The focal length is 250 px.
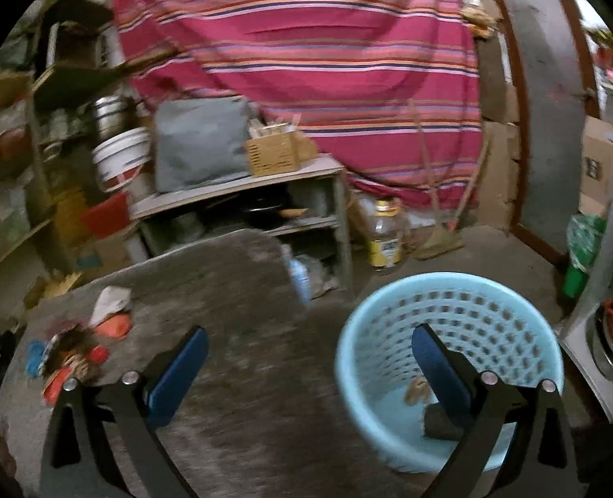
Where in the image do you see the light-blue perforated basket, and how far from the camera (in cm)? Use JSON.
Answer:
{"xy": [449, 302], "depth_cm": 30.0}

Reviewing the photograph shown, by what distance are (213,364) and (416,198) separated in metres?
1.311

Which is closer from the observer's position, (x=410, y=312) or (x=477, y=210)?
(x=410, y=312)

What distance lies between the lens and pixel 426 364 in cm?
8.9

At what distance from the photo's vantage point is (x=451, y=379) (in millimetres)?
68

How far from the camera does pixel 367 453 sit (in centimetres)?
13.8

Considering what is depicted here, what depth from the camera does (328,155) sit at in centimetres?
98.6

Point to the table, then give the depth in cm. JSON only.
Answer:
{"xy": [235, 310], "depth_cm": 31.1}

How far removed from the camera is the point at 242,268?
1.311 feet

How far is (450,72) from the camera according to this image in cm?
93.0

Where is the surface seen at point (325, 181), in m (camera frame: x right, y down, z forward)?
(0.064, -0.232, 0.833)

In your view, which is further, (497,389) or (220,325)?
(220,325)

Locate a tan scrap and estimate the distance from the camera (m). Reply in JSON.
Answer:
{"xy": [417, 389], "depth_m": 0.343}

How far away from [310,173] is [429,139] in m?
0.816

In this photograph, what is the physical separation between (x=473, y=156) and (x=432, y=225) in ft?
1.690

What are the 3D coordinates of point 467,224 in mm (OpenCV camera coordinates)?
(1051, -165, 1373)

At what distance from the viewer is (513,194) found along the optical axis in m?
1.113

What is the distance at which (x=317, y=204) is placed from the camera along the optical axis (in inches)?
34.10

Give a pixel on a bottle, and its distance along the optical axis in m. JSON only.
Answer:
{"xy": [384, 233], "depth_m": 1.077}

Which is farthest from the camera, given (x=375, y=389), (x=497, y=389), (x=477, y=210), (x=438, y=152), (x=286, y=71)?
(x=477, y=210)

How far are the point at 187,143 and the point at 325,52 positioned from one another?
2.441 ft
